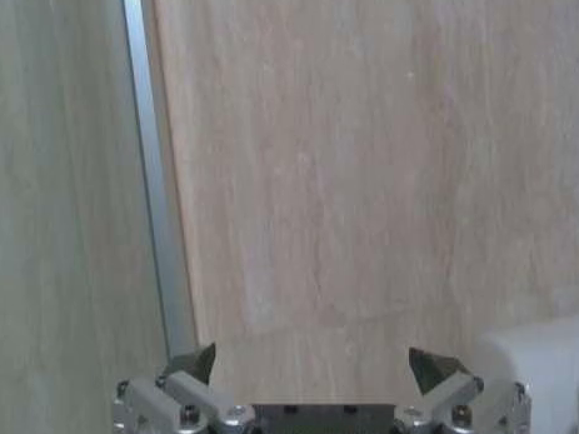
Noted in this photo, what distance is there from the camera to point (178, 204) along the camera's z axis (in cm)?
54.9

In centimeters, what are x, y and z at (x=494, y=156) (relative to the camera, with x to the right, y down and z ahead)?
(27.0, -5.9, 52.5)

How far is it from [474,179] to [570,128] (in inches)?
5.08

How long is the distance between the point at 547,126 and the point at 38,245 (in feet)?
2.271

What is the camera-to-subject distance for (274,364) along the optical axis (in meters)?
0.567

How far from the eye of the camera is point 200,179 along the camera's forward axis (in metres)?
0.567

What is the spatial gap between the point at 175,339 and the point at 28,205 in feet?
0.818

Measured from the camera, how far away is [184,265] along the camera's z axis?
543 millimetres

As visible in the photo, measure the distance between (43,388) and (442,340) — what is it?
555mm

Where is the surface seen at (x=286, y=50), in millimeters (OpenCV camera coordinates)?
(-4, -173, 569)

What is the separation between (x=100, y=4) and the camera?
53.7cm

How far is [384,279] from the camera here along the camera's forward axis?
545 mm

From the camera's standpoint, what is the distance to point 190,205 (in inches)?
22.20

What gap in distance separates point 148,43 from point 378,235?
0.353m

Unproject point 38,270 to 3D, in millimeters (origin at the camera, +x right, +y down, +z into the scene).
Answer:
(-348, 56, 562)

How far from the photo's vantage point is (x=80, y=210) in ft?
1.812

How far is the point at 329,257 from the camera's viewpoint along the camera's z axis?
0.557m

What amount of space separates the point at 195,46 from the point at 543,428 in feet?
1.786
